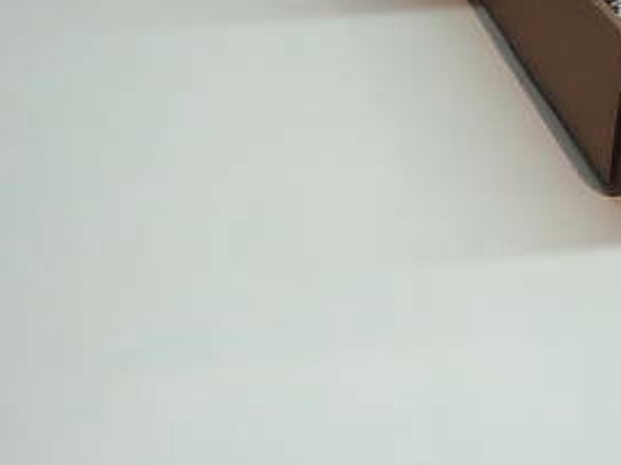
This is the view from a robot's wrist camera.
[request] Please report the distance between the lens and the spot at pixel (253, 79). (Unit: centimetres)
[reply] 45.2 cm
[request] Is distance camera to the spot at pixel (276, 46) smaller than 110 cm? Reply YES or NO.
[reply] YES
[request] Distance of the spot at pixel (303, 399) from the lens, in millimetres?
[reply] 305 mm
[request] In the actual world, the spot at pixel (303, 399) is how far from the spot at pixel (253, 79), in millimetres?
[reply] 188 mm
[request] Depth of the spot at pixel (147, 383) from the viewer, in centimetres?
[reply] 31.3 cm
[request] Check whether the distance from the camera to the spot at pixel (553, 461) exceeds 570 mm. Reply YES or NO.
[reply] NO
